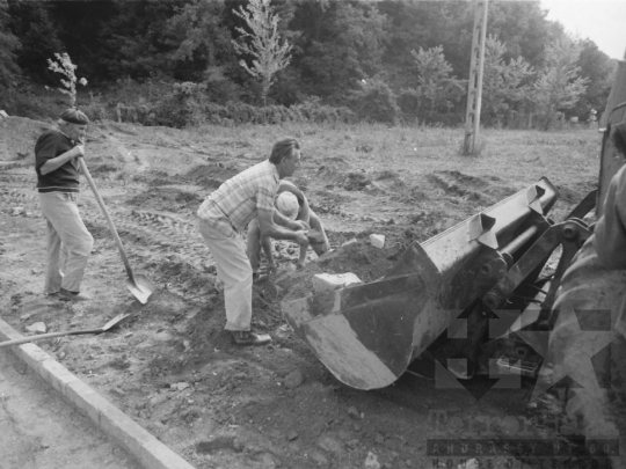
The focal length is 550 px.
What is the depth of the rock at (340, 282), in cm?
341.8
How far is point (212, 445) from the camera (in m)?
3.240
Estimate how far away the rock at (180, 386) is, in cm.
390.5
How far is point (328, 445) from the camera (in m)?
3.143
